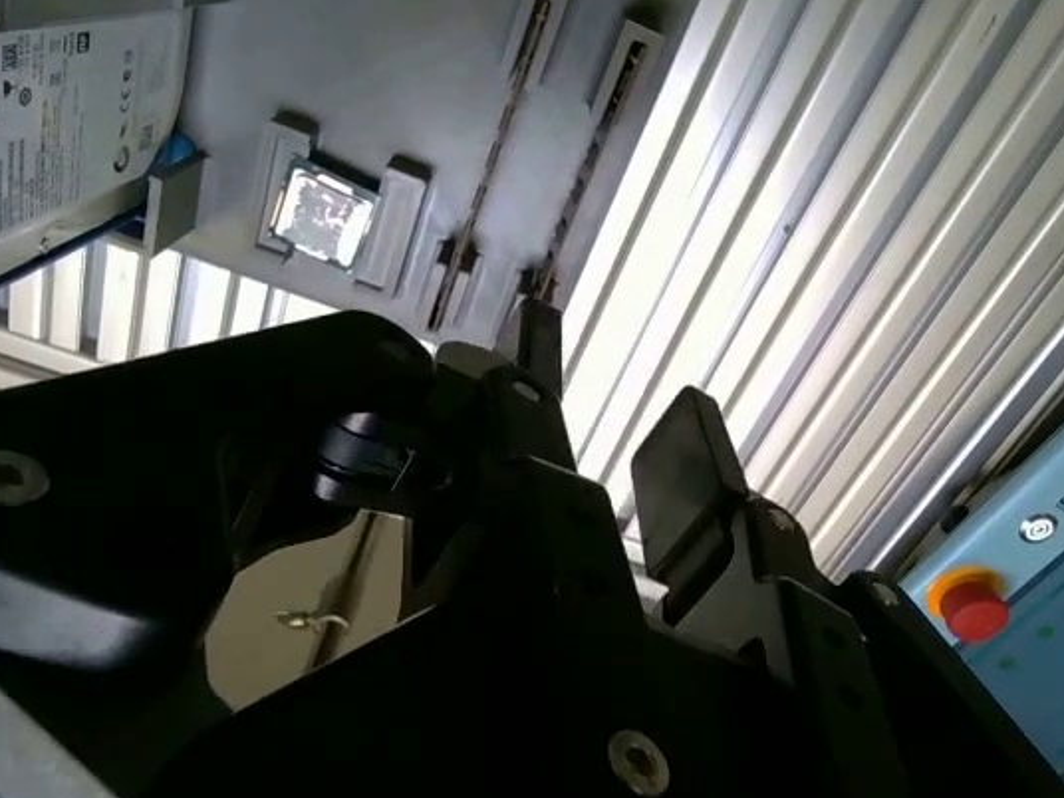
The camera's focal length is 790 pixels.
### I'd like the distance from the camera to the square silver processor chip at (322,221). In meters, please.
0.317 meters, roughly.

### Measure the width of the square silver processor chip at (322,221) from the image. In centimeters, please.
Approximately 3.6 centimeters.

